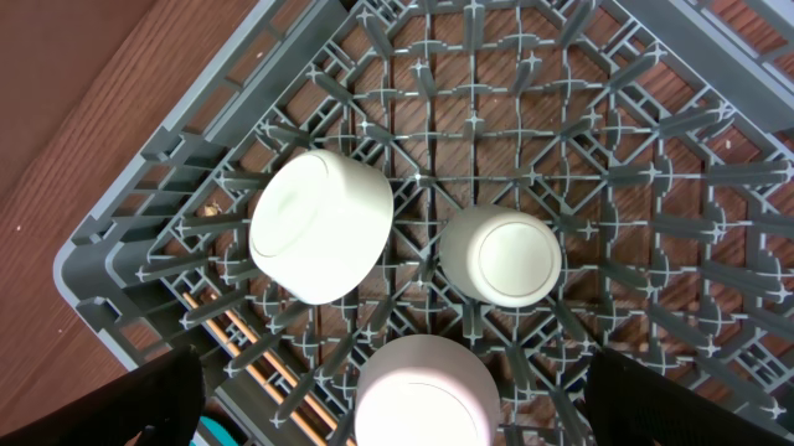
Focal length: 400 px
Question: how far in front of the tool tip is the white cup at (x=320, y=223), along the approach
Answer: 16.6cm

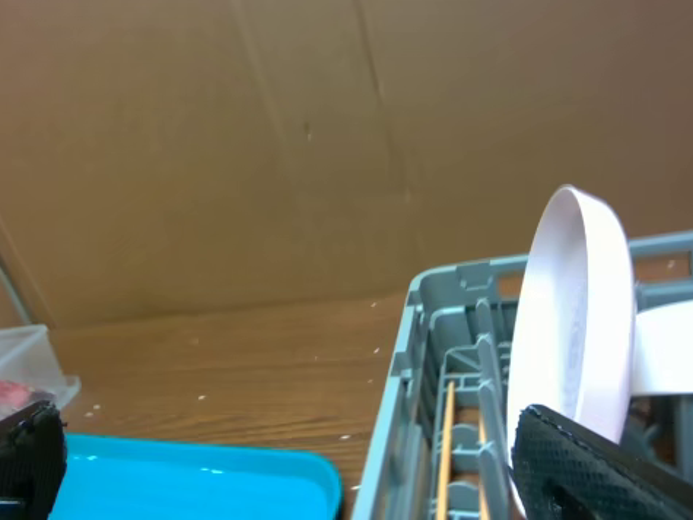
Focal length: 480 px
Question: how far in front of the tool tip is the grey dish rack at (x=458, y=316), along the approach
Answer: 31.5cm

